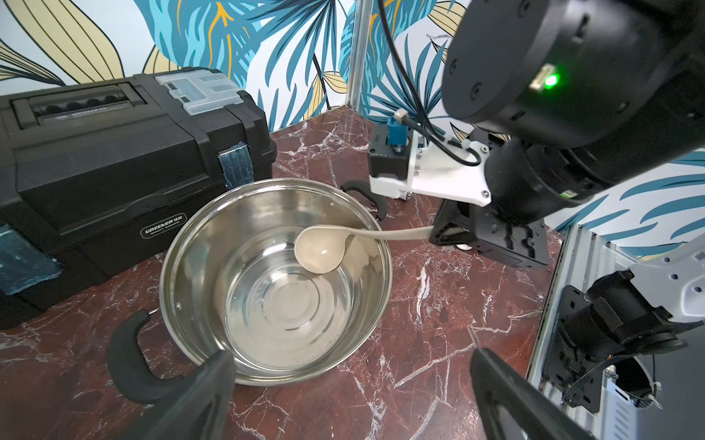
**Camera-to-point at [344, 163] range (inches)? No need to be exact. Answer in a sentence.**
In this image, the depth of the point at [344, 163] is roughly 25 in.

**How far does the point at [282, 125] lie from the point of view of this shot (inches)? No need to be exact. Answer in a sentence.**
The z-distance from the camera to the point at [282, 125] is 28 in.

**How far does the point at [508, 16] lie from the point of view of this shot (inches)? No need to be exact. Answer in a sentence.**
Judging by eye, the point at [508, 16] is 4 in from the camera.

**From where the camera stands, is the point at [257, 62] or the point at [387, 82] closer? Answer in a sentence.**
Of the point at [257, 62] and the point at [387, 82], the camera is closer to the point at [257, 62].

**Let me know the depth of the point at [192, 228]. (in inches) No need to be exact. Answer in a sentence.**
From the lens, the point at [192, 228] is about 12 in away.

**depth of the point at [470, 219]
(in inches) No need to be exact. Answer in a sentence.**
In camera coordinates, the point at [470, 219] has a depth of 7 in.

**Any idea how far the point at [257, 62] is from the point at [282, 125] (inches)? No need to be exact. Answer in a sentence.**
Between the point at [257, 62] and the point at [282, 125], the distance is 7 in.

